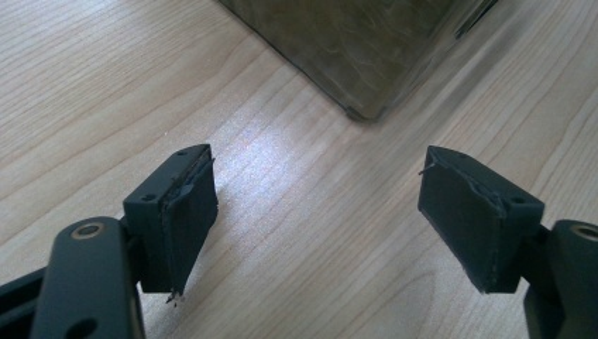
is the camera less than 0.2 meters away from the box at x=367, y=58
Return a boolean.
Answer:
True
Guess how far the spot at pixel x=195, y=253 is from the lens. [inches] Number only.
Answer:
3.4
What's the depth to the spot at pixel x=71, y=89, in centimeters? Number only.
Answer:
12.4
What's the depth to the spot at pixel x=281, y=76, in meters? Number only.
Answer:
0.138
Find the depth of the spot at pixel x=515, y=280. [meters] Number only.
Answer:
0.071
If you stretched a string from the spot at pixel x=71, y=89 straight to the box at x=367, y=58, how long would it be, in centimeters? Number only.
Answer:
12.0
